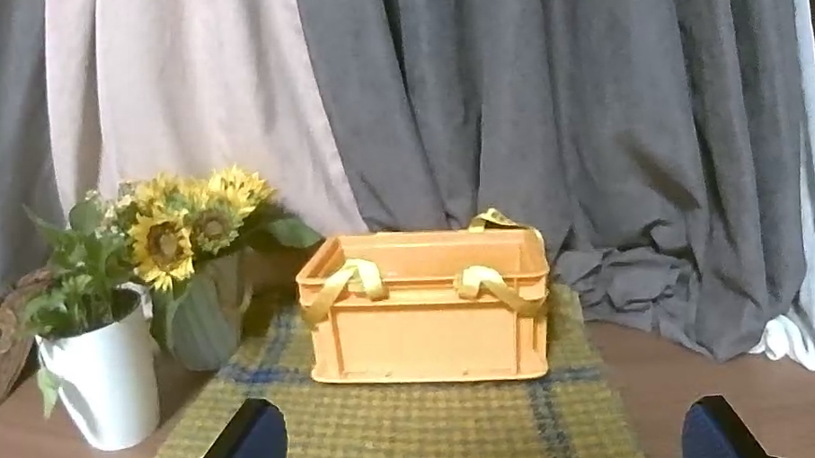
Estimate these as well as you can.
Could you tell me whether the orange plastic crate would fit into a gap 0.5 m wide? Return JSON. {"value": true}
Estimate how far from the lens the orange plastic crate is. I need it in meters. Return JSON. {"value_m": 0.63}
